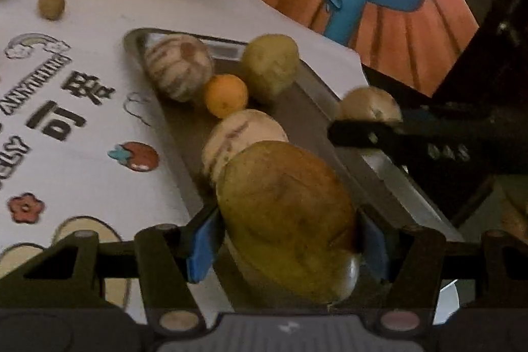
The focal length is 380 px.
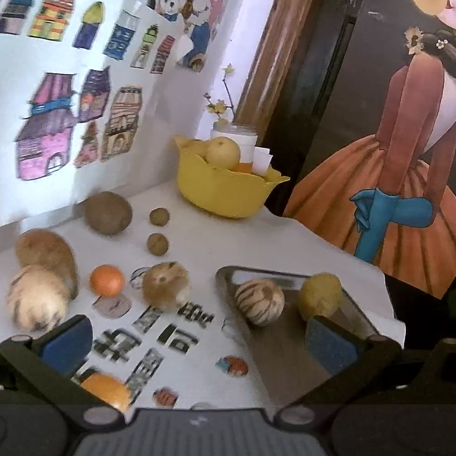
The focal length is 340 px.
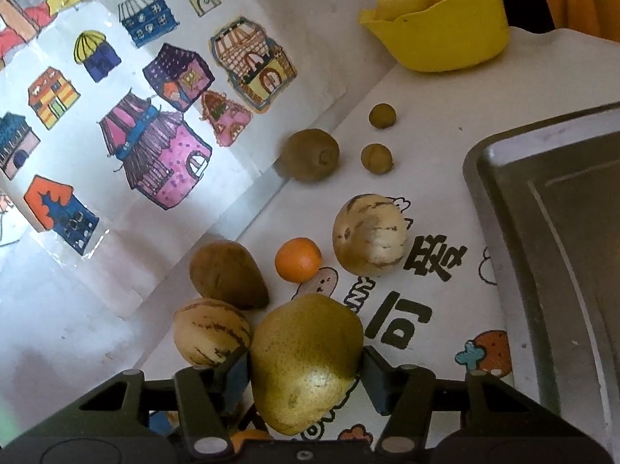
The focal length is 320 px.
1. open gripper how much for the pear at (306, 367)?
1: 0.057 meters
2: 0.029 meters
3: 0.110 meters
1
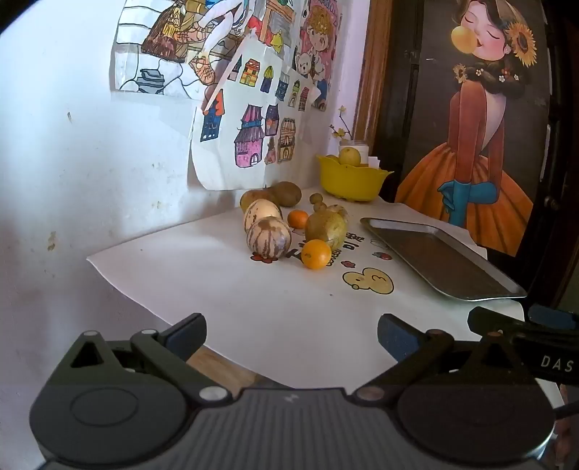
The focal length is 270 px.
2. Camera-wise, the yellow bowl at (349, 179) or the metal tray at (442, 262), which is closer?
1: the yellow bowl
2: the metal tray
2
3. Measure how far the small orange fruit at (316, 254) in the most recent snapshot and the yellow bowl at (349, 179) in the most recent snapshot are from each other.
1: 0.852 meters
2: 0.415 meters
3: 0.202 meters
2
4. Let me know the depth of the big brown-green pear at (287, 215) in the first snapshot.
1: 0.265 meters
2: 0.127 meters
2
